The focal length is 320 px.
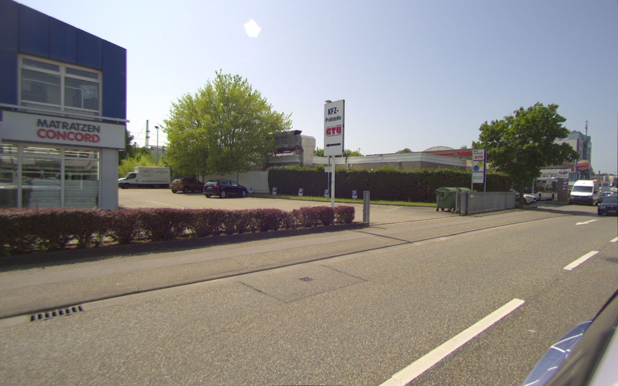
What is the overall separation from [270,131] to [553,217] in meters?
25.6

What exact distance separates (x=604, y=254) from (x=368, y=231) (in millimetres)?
5815

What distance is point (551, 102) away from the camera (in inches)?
977

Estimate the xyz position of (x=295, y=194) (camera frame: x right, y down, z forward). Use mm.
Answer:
(-936, 477, 31693)

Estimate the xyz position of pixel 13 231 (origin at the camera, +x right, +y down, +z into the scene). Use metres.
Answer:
(-4.95, 0.69, 5.42)

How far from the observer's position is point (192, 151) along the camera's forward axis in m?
32.2

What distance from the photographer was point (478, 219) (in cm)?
1570

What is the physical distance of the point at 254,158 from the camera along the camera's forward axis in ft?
109

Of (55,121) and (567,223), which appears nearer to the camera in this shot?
(55,121)

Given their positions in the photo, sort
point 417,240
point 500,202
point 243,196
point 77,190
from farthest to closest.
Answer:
point 243,196
point 500,202
point 77,190
point 417,240

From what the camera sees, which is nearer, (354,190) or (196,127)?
(354,190)

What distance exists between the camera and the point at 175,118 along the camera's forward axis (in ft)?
119

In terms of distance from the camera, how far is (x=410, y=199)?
27.1 m

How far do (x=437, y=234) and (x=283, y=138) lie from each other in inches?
1102

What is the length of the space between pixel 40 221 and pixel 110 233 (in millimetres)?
1244

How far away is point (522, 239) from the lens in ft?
32.8

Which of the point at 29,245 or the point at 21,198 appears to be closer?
the point at 29,245

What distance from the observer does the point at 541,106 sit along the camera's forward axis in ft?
78.2

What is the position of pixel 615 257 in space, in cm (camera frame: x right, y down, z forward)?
(713, 151, 733)

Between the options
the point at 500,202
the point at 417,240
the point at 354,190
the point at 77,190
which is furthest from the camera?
the point at 354,190

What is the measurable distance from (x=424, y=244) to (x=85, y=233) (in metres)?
7.98

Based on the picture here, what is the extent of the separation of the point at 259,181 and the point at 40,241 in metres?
28.3

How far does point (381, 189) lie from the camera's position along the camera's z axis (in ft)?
91.3
